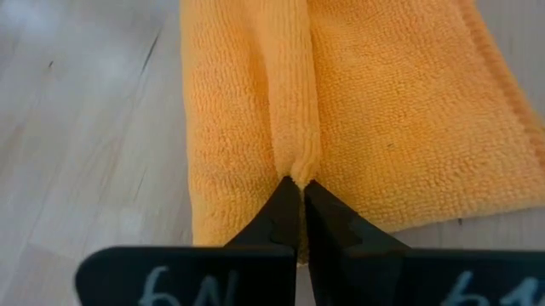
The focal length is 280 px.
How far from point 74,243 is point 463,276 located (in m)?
0.156

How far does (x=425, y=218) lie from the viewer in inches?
4.01

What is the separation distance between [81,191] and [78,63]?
0.079 metres

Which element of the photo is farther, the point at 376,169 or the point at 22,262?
the point at 22,262

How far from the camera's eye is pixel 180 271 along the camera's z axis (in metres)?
0.034

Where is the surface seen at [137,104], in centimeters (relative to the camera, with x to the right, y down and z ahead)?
(-6.9, -2.5, 14.1)

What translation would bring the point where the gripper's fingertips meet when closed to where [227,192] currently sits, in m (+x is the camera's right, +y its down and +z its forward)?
(-0.028, -0.003, 0.001)

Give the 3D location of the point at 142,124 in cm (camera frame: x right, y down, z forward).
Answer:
(-6.5, -1.5, 13.7)

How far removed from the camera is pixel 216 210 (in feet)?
0.359

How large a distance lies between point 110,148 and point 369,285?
0.136 meters

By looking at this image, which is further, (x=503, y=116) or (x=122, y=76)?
(x=122, y=76)

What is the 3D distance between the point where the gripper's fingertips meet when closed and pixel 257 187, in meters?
0.017

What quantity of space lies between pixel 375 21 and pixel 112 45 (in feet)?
0.465

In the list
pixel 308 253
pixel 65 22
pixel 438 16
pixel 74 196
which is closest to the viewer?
pixel 308 253

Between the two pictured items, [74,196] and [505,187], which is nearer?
[505,187]

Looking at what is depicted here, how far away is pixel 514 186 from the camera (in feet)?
0.318

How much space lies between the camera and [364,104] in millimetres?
117

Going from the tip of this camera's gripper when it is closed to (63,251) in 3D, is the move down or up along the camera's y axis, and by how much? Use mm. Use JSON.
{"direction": "down", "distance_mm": 29}

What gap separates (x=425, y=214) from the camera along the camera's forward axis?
102 mm

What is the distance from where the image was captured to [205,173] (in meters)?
0.114

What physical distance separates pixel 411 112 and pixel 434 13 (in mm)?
46

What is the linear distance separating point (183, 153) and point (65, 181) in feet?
0.230

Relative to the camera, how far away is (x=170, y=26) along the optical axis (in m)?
0.148

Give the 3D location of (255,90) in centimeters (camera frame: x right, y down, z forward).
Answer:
(-0.8, -2.8, 12.1)

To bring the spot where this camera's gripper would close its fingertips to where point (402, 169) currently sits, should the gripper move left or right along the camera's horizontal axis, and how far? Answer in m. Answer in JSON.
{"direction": "right", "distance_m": 0.040}

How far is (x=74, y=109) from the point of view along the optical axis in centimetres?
15.4

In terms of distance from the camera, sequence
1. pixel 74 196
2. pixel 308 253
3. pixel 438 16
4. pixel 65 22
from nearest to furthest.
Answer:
pixel 308 253 < pixel 438 16 < pixel 74 196 < pixel 65 22
